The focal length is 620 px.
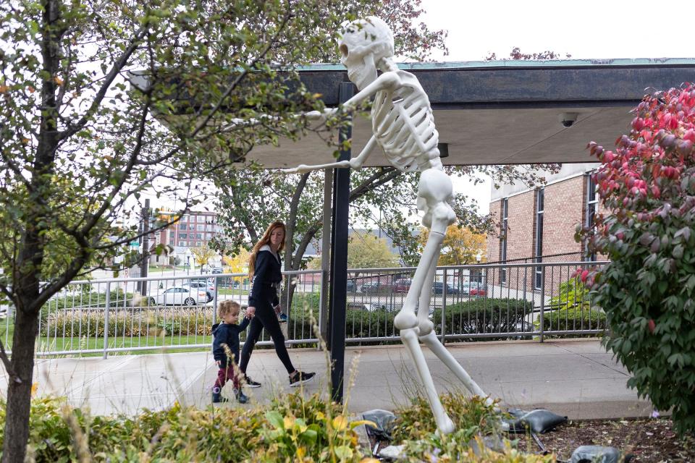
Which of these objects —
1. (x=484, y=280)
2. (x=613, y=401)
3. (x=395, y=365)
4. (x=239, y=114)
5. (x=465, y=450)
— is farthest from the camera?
(x=484, y=280)

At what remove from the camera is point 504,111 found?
20.5 ft

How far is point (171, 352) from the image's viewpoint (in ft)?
31.1

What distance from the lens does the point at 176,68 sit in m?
2.97

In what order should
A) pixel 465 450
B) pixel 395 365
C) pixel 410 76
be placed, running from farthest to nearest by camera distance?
pixel 395 365, pixel 410 76, pixel 465 450

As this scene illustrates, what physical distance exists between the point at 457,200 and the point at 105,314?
8488mm

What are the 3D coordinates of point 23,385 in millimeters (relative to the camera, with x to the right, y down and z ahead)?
(-1766, 838, 3363)

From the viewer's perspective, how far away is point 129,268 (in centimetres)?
325

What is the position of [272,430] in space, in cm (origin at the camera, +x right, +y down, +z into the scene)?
(-46, 122, 377)

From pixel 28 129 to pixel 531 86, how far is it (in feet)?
15.0

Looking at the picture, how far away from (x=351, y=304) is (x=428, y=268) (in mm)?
5962

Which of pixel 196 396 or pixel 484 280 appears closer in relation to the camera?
pixel 196 396

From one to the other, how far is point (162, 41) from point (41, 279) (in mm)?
1537

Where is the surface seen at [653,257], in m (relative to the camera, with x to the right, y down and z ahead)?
(1.99, 0.17, 4.02)

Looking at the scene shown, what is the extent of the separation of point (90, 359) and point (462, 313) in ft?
18.8

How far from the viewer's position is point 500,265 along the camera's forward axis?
9.90 m

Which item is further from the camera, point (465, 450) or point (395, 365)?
point (395, 365)

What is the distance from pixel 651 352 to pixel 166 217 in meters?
3.40

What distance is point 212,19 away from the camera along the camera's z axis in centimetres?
299

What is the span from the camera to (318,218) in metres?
13.4

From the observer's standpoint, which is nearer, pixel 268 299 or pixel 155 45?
pixel 155 45

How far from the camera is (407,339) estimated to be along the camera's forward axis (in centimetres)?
430

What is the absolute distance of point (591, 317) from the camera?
406 inches
